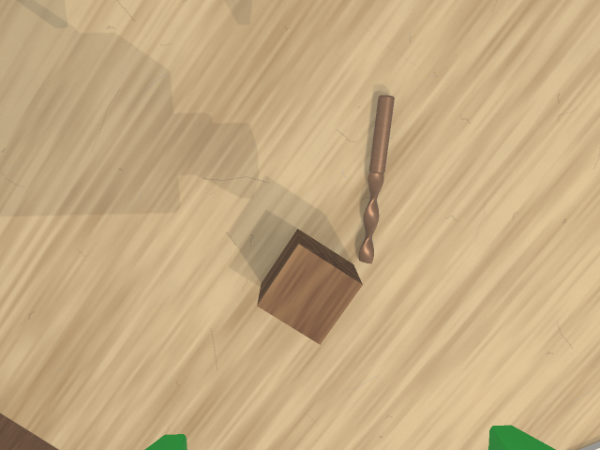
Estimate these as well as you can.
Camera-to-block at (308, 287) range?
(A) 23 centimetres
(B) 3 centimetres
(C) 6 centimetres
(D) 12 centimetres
A
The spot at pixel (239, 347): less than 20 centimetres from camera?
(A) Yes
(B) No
B
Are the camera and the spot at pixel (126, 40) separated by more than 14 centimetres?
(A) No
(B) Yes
B
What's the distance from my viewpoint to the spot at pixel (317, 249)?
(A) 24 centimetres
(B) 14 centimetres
A
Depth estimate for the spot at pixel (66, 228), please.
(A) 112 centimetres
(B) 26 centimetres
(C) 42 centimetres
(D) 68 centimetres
B
